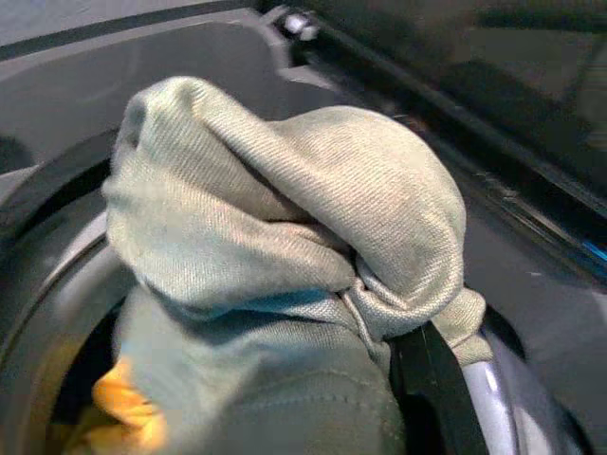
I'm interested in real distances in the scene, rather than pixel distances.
Euclidean pixel <259, 406>–pixel <583, 204>: 8 in
greater camera distance (pixel <583, 204>, pixel <254, 88>): pixel <254, 88>
additional distance pixel <515, 212> beyond pixel <366, 206>: 6 in
distance pixel <515, 212> to pixel <353, 199>: 7 in
